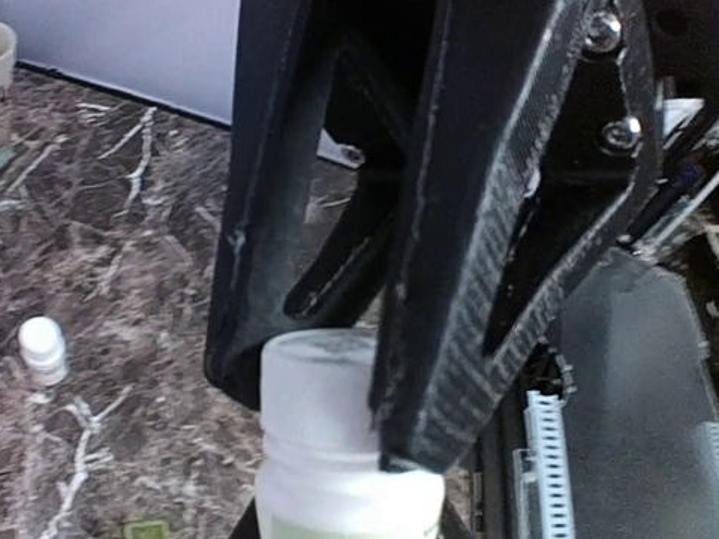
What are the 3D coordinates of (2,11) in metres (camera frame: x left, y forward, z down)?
(0.496, 0.528, -0.353)

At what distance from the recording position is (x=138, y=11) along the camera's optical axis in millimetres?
550

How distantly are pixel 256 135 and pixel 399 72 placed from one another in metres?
0.039

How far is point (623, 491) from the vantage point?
1.663ft

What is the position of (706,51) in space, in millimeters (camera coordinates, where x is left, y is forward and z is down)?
(-67, 77, -40)

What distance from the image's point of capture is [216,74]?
2.059ft

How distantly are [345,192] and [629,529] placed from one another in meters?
0.528

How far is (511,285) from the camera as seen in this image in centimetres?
7.6

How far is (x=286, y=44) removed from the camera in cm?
7.6

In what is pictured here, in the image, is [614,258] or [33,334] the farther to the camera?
[614,258]

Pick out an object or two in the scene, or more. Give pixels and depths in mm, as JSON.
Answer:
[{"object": "white pill bottle", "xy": [348, 497], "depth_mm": 64}]

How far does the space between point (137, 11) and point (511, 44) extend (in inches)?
25.60

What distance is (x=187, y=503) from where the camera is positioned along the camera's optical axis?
1.133 feet

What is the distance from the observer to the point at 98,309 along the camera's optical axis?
0.407m

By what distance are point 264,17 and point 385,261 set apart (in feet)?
0.166

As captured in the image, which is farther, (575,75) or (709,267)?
(709,267)

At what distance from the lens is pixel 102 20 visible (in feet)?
1.820

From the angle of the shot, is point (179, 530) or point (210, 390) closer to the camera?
point (179, 530)
